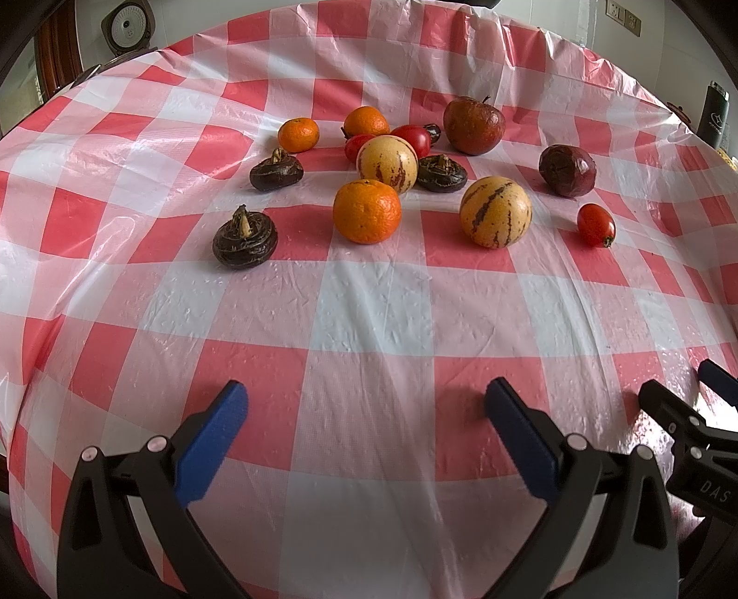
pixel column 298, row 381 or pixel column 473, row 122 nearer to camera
Pixel column 298, row 381

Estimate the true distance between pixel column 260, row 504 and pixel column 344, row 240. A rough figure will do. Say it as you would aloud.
One hundred forty-seven millimetres

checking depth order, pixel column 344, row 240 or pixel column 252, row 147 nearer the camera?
Pixel column 344, row 240

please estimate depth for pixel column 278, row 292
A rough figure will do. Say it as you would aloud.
One hundred forty-seven millimetres

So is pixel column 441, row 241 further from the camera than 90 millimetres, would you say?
Yes

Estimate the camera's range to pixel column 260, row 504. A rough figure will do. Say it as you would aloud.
Eighty-four millimetres

